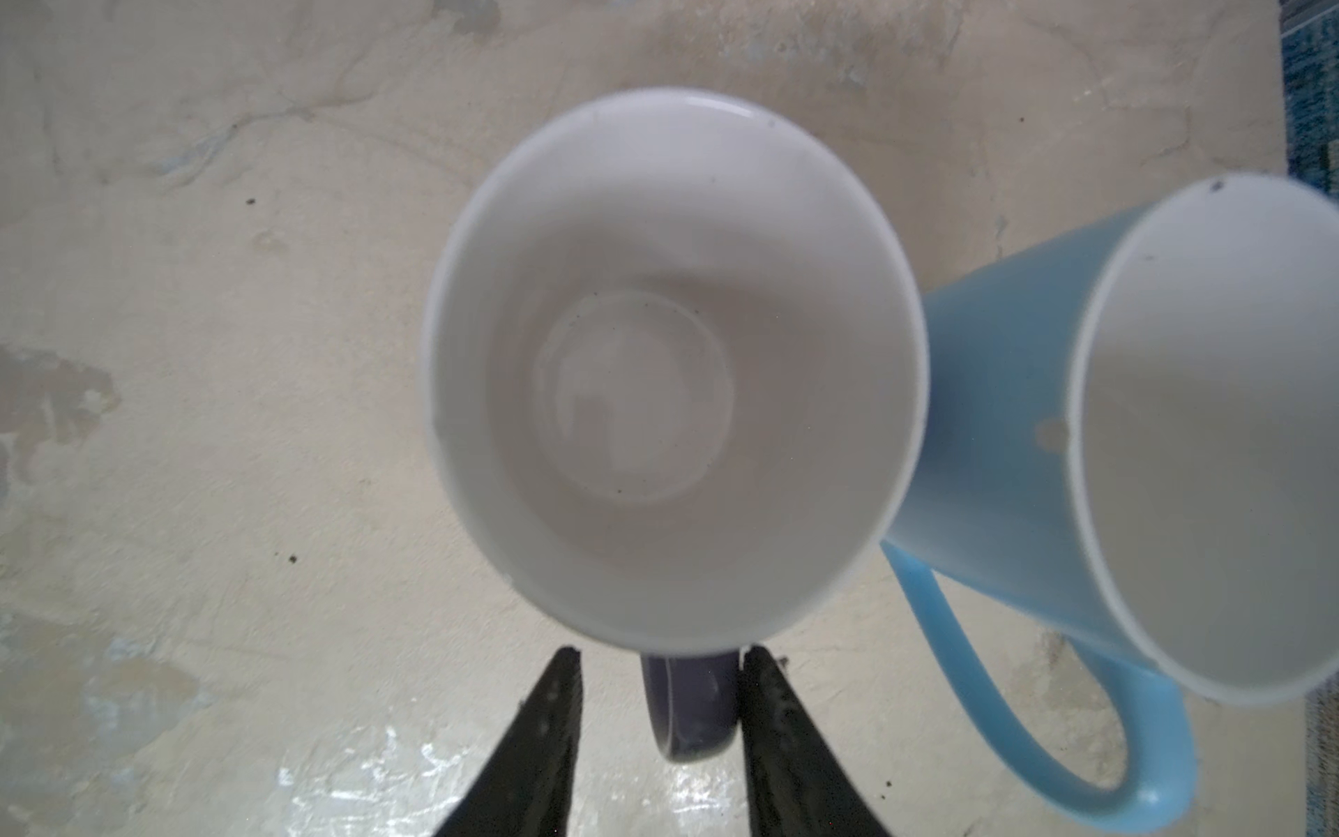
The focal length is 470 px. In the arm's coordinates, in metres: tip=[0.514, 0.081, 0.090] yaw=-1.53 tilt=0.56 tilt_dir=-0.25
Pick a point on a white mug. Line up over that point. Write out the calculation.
White mug: at (676, 367)
Where the gripper would land: (656, 682)
Error right in the image ≈ 0.018 m
Error up in the image ≈ 0.070 m
Image right, in the arm's axes = (cos(yaw), sin(yaw)) = (cos(-1.53), sin(-1.53)) = (0.041, -0.999)
Image up, in the arm's axes = (-sin(yaw), cos(yaw)) = (0.999, 0.041)
Move = error right × image right + error up × image up = 0.018 × (0.041, -0.999) + 0.070 × (0.999, 0.041) = (0.071, -0.015) m
New position = tip + move = (0.514, 0.081) + (0.071, -0.015) = (0.585, 0.066) m
Length of the move = √(0.071² + (-0.015)²) = 0.073 m
Lined up already (within 0.02 m)? 0.073 ≥ 0.02, so no
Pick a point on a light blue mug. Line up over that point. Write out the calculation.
Light blue mug: at (1043, 518)
Where the gripper would land: (656, 682)
Error right in the image ≈ 0.058 m
Error up in the image ≈ 0.034 m
Image right, in the arm's axes = (cos(yaw), sin(yaw)) = (cos(-1.53), sin(-1.53)) = (0.041, -0.999)
Image up, in the arm's axes = (-sin(yaw), cos(yaw)) = (0.999, 0.041)
Move = error right × image right + error up × image up = 0.058 × (0.041, -0.999) + 0.034 × (0.999, 0.041) = (0.036, -0.057) m
New position = tip + move = (0.514, 0.081) + (0.036, -0.057) = (0.550, 0.024) m
Length of the move = √(0.036² + (-0.057)²) = 0.067 m
Lined up already (within 0.02 m)? 0.067 ≥ 0.02, so no
